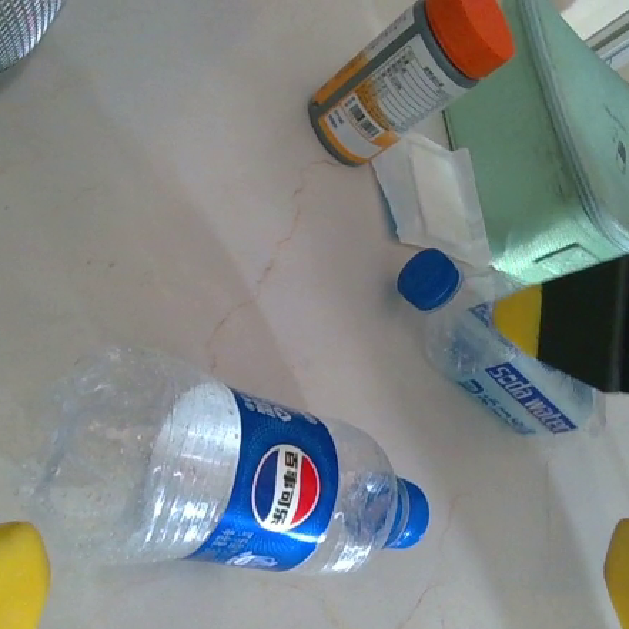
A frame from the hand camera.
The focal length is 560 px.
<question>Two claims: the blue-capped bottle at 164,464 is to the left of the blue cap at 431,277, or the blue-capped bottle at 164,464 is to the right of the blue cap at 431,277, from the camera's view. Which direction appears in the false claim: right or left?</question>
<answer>right</answer>
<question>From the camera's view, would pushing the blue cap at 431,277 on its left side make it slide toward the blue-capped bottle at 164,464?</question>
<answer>no</answer>
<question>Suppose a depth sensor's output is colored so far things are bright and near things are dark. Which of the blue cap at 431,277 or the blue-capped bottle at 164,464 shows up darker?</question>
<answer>the blue-capped bottle</answer>
